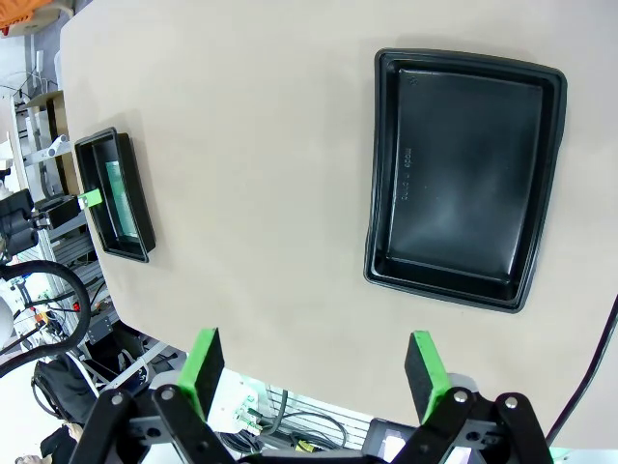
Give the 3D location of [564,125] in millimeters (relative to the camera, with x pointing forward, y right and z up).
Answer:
(189, 182, 83)

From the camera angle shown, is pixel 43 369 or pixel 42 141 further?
pixel 42 141

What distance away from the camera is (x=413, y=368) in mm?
116

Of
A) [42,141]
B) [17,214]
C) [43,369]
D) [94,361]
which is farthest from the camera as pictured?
[94,361]

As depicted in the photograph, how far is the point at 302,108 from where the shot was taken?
29.6 centimetres

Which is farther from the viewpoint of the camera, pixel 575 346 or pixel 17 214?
pixel 17 214

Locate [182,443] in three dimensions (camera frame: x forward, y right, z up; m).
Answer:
(0.069, -0.030, -0.048)

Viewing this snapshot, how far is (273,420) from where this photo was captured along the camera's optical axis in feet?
2.349

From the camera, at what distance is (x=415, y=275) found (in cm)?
28.7

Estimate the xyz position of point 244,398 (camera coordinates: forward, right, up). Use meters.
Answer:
(0.706, -0.142, -0.348)

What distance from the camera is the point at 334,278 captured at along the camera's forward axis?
0.353 metres

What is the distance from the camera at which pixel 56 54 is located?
5.282 feet

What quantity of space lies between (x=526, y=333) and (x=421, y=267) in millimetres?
126

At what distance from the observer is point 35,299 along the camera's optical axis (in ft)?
3.857

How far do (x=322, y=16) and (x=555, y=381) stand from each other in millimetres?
419

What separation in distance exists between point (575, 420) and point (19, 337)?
2.611 meters

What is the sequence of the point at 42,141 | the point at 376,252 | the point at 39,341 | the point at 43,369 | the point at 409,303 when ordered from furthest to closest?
the point at 39,341 → the point at 42,141 → the point at 43,369 → the point at 409,303 → the point at 376,252

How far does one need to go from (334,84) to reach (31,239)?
46.9 centimetres

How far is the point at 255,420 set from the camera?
71.6 centimetres

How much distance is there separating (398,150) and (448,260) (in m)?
0.105

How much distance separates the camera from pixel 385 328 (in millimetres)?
347

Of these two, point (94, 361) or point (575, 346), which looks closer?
point (575, 346)

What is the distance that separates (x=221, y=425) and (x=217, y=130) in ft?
2.124
